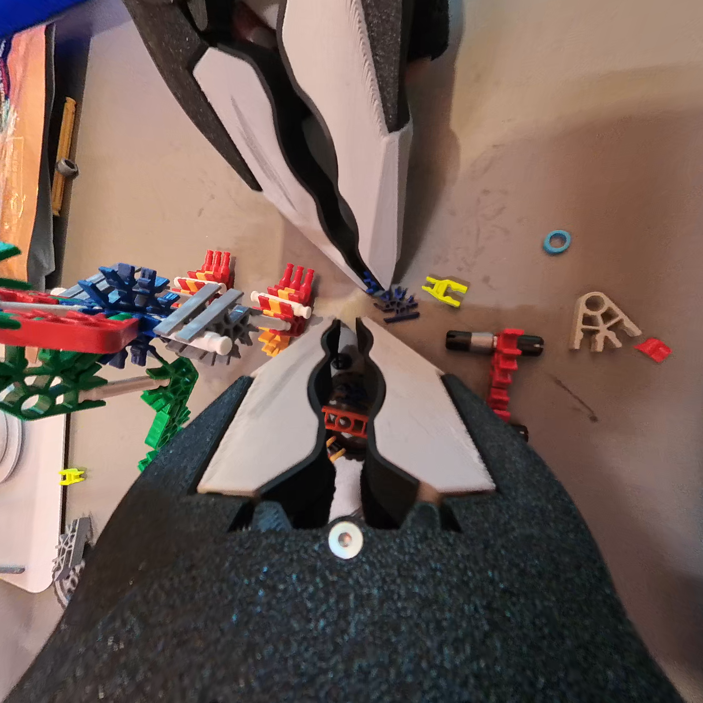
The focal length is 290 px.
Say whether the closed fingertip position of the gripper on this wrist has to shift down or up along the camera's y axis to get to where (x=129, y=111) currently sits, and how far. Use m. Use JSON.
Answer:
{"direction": "up", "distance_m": 0.153}

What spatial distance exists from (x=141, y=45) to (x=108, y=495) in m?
0.31

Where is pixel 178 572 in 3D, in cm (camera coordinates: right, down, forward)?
(-2.8, 3.5, 4.7)

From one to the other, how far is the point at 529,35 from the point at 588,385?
157mm

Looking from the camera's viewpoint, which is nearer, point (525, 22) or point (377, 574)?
point (377, 574)

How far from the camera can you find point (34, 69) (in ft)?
0.67

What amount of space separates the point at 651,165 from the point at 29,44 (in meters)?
0.38

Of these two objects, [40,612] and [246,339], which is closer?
[246,339]

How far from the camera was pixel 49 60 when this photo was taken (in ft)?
0.66

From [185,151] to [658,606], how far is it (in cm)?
33.1

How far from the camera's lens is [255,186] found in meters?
0.12

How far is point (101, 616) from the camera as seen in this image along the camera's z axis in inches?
1.81

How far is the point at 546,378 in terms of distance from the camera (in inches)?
5.03

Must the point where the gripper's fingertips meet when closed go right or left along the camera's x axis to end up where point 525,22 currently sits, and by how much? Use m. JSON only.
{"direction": "right", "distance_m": 0.078}

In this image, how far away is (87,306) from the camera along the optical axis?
96mm

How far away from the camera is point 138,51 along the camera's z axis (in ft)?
0.67

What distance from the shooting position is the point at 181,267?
0.623ft

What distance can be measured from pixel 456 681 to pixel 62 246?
0.32 metres

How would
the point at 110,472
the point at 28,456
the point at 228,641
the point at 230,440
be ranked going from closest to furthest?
the point at 228,641
the point at 230,440
the point at 110,472
the point at 28,456

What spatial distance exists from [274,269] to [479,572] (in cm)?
16.1

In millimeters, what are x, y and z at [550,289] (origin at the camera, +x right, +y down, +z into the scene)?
(86, -27, 128)

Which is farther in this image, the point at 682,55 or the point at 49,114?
the point at 49,114

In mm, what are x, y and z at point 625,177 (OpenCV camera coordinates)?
(112, -71, 121)

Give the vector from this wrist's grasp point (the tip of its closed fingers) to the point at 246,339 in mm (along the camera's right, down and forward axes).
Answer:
(-43, 11, -31)

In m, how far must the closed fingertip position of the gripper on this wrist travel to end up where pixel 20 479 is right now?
0.29

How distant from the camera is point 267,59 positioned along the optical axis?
0.314ft

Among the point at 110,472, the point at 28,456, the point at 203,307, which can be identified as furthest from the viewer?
the point at 28,456
